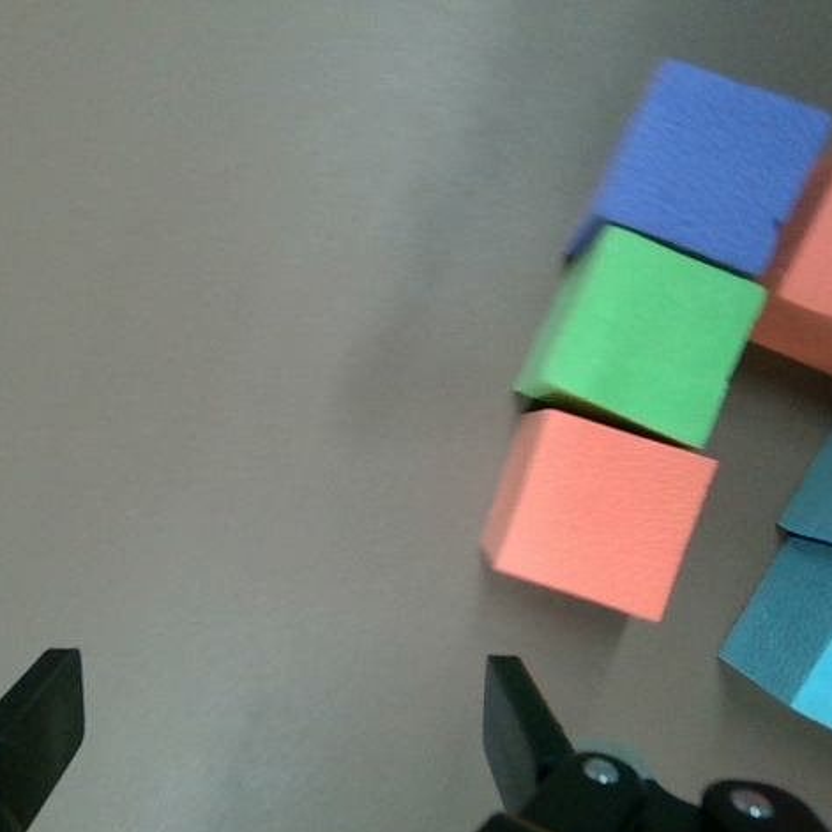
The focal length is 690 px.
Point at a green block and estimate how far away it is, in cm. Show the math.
Location: (643, 336)
Edge pixels: (608, 421), (677, 252)
Size in the image = √((677 − 608)² + (421 − 252)²) = 183 px
Real size ≈ 6.2 cm
Distance = focal length × real size / size in the image = 690 × 6.2 / 183 = 23.4 cm
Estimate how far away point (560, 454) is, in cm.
23.5
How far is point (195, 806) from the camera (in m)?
0.319
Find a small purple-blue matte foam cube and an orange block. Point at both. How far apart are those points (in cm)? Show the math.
Small purple-blue matte foam cube: at (705, 175), depth ≈ 23.2 cm
Orange block: at (596, 507), depth ≈ 23.4 cm
Gap across the image ≈ 11.9 cm
Depth gap = 23.4 − 23.2 = 0.2 cm
Straight-line distance = √(gap across the image² + depth gap²) = √(11.9² + 0.2²) = 11.9 cm
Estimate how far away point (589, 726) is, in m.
0.294
